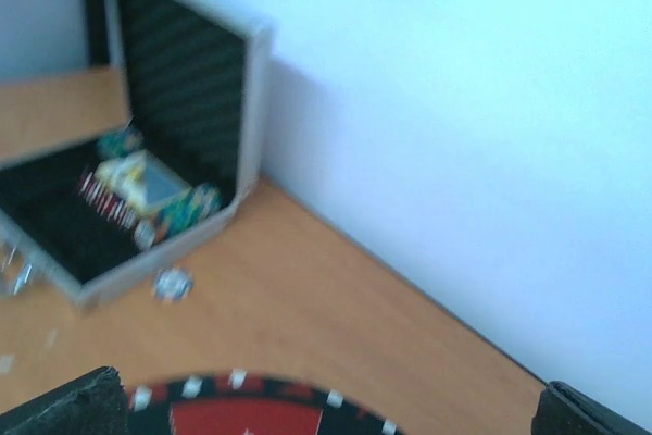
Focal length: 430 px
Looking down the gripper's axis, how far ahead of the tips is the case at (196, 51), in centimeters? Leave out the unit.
41.3
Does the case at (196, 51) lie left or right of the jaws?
left
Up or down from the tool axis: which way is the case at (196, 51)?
up
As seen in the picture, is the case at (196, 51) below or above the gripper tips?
above
